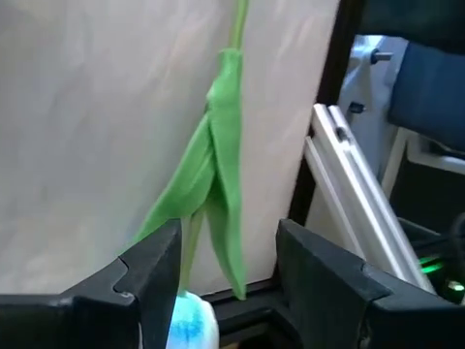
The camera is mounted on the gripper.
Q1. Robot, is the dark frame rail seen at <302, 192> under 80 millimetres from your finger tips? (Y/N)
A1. N

